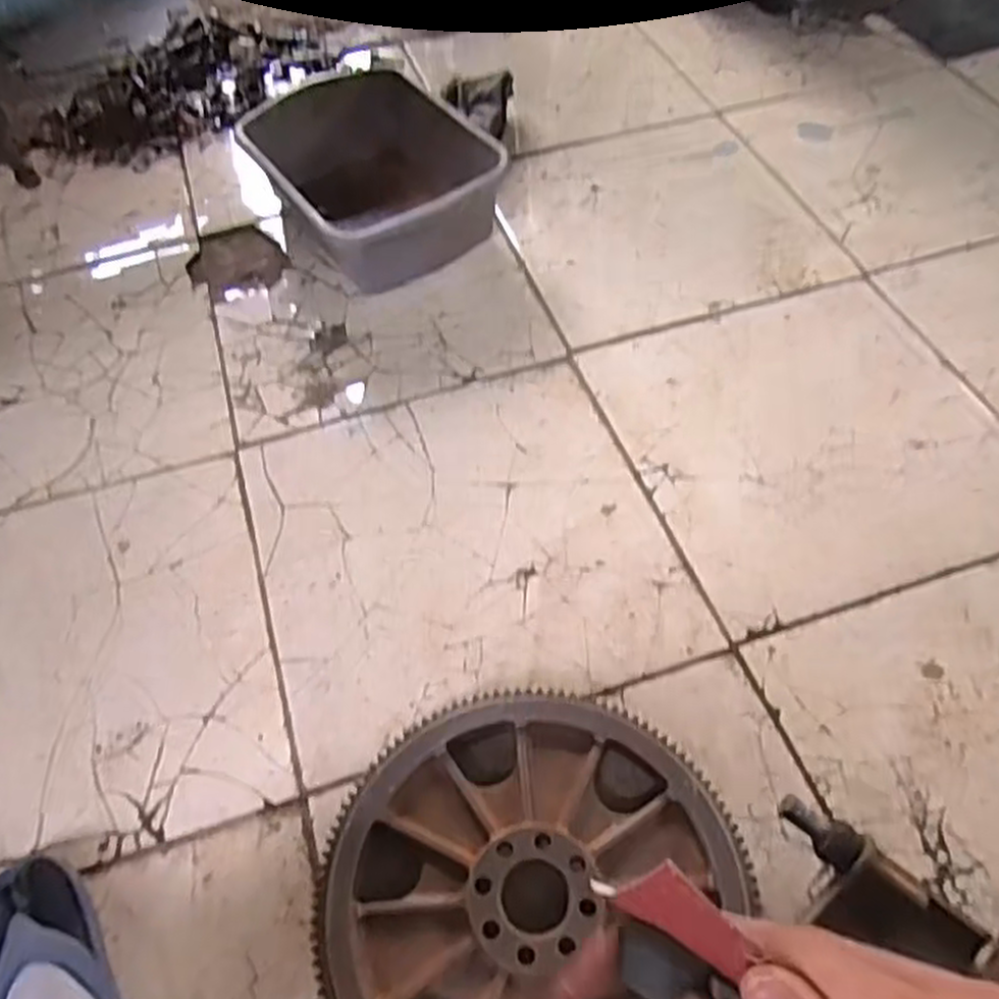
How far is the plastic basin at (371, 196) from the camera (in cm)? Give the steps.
Endpoints: (322, 77), (450, 263)
Physical size ≈ 30.8 cm
Apparent size = √((450 − 322)² + (263 − 77)²) = 226 px
Focal length ≈ 820 px
Distance = focal length × physical size ÷ apparent size = 820 × 30.8 ÷ 226 = 111.8 cm
